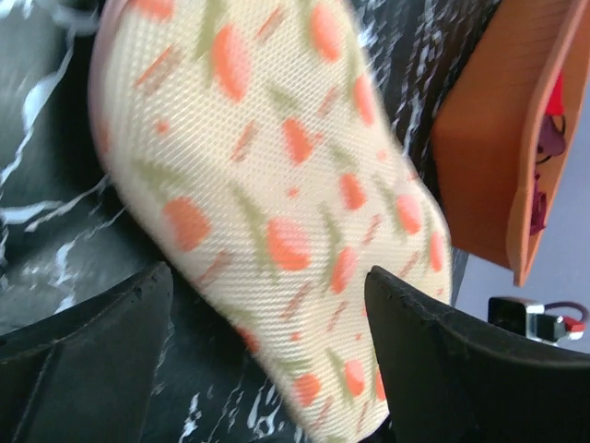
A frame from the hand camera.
Between the spot at (x=377, y=281) and the spot at (x=227, y=361), the one lying at greater depth is the spot at (x=227, y=361).
Between the spot at (x=326, y=335) and the spot at (x=264, y=244), the one lying at greater depth is the spot at (x=326, y=335).
Between the spot at (x=53, y=126) and the spot at (x=258, y=426), the one lying at greater depth is the spot at (x=258, y=426).
Between the spot at (x=227, y=361) and the spot at (x=326, y=335), the distance is 7.2 centimetres.
The camera is separated from the spot at (x=212, y=213) by 15.8 centimetres.
